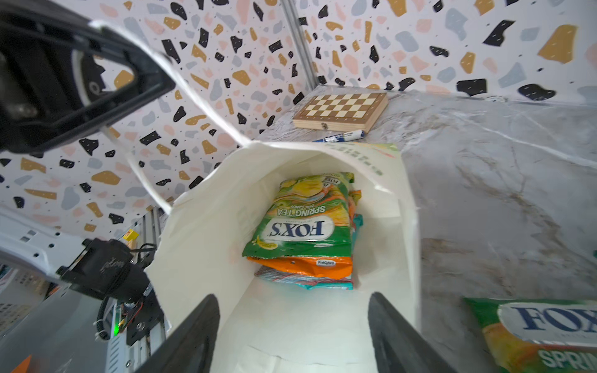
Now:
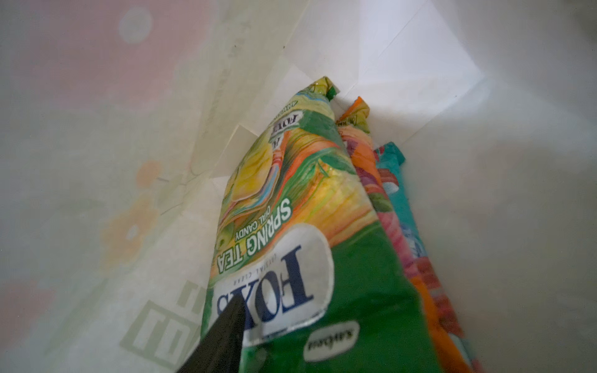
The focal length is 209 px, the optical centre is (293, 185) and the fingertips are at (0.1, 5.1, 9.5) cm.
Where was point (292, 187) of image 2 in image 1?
[327, 204]
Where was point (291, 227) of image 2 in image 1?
[322, 215]
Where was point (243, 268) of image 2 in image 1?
[292, 218]
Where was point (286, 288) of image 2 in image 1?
[313, 229]
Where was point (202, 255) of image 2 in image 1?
[265, 202]
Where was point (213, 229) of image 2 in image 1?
[271, 195]
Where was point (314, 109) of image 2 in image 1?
[344, 183]
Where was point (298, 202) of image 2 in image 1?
[328, 209]
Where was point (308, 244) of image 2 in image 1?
[327, 222]
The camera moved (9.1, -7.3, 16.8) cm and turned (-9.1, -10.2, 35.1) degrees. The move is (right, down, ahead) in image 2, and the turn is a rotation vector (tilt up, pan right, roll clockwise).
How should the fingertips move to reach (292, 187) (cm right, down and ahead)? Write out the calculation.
Match in image 1: (327, 204)
Lens distortion: small
Corrected for the turn = (327, 204) rotated by (9.1, 10.2, -35.1) degrees = (360, 137)
Parallax in x = 360 - 292 = 68 px
Pixels from centre = 360 - 293 = 67 px
Depth = (focal length * move right - pixels from centre * move ahead) / parallax = (209 * 9.1 - 67 * 16.8) / 68 = (1901.9 - 1125.6) / 68 = 776.3 / 68 = 11.4 cm
Right of the camera = (x - centre x) * depth / focal length = (292 - 293) * 11.4 / 209 = -0.1 cm
Down from the camera = (y - centre y) * depth / focal length = (187 - 185) * 11.4 / 209 = 0.1 cm
Offset = (right, down, depth) - fingertips = (-0.1, 0.1, 11.4) - (0.1, 5.1, 9.5) = (-0.2, -5.0, 1.9) cm
Would closing now pinch that exact spot? no
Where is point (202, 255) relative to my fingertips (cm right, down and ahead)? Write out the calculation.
Match in image 1: (265, 202)
Lens distortion: small
Corrected for the turn = (265, 202) rotated by (9.1, 10.2, -35.1) degrees = (305, 173)
Parallax in x = 305 - 202 = 103 px
Pixels from centre = 305 - 293 = 12 px
Depth = (focal length * move right - pixels from centre * move ahead) / parallax = (209 * 9.1 - 12 * 16.8) / 103 = (1901.9 - 201.6) / 103 = 1700.3 / 103 = 16.5 cm
Right of the camera ≈ -7.3 cm
Down from the camera ≈ 5.2 cm
Offset = (right, down, depth) - fingertips = (-7.3, 5.2, 16.5) - (0.1, 5.1, 9.5) = (-7.4, 0.1, 7.0) cm
Would closing now pinch that exact spot? no
